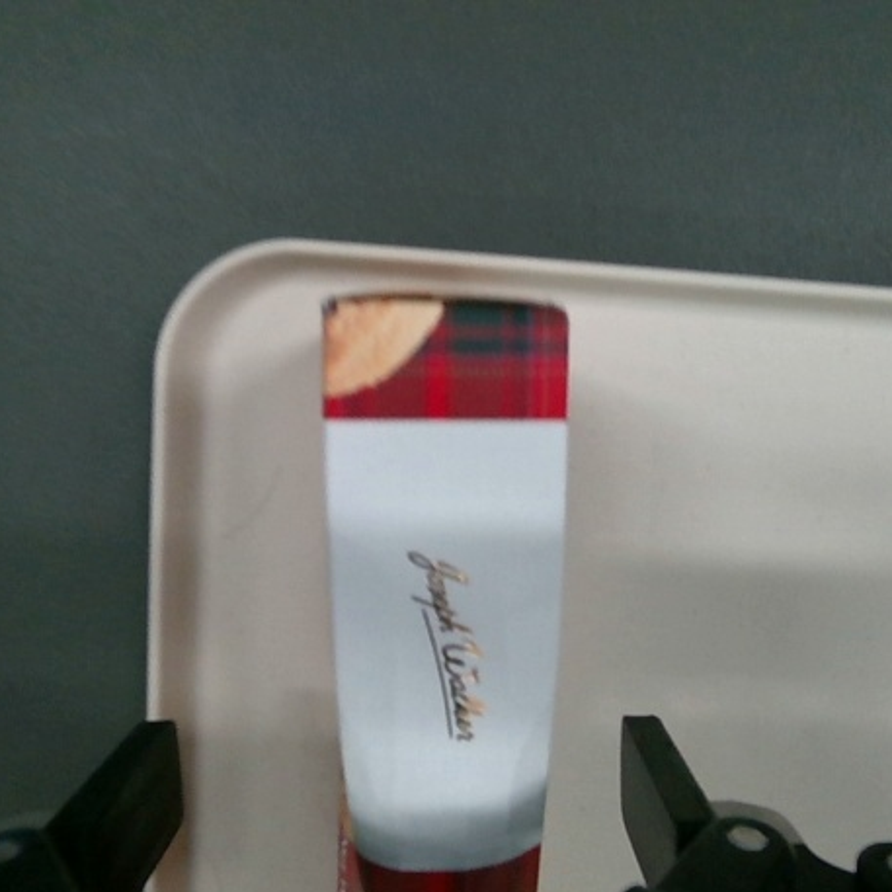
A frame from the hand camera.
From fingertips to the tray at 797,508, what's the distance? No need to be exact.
0.13 m.

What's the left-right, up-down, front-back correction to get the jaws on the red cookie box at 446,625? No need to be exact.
0.01 m to the right, 0.03 m up, 0.03 m back.

